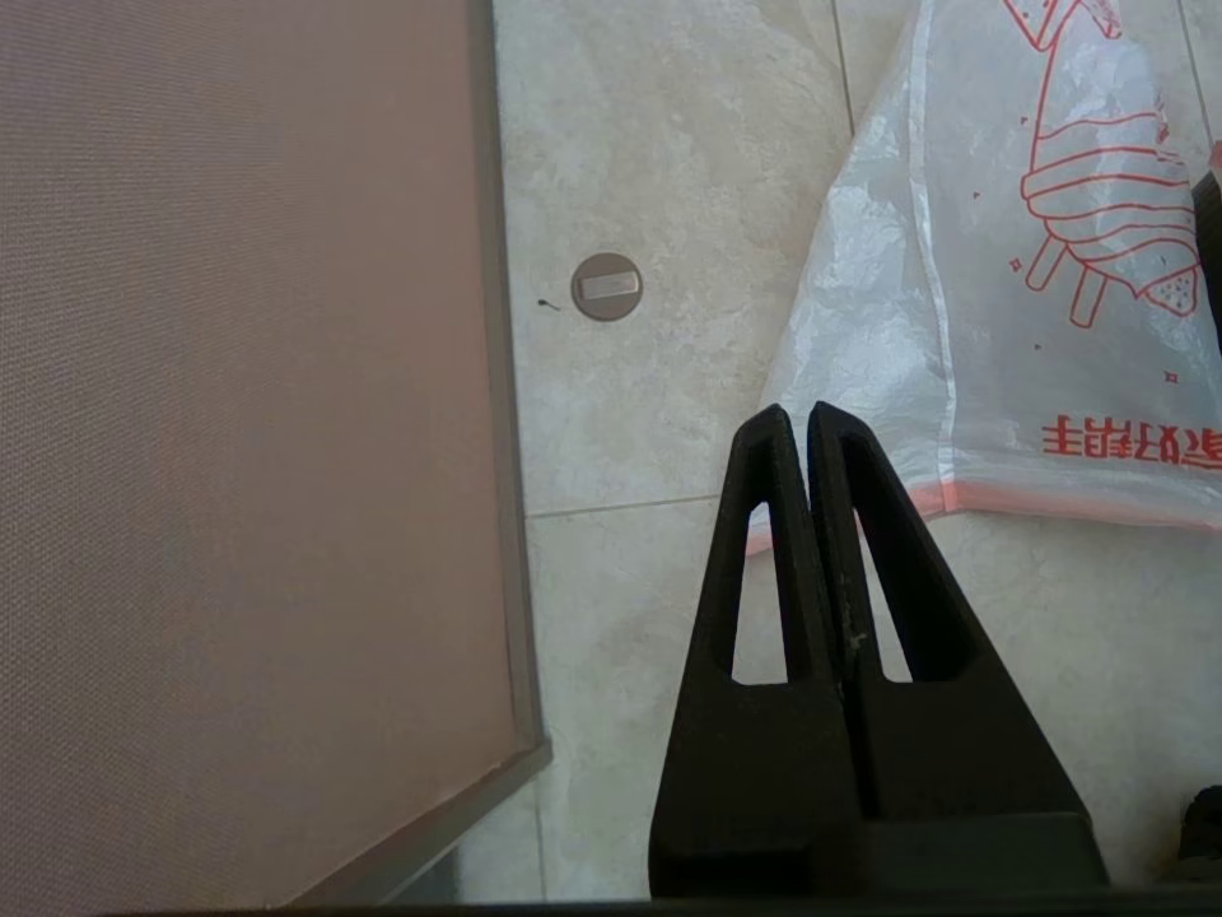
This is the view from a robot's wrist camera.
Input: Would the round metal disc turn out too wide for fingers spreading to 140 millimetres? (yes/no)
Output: No
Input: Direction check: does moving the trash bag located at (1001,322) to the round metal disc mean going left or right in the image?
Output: left
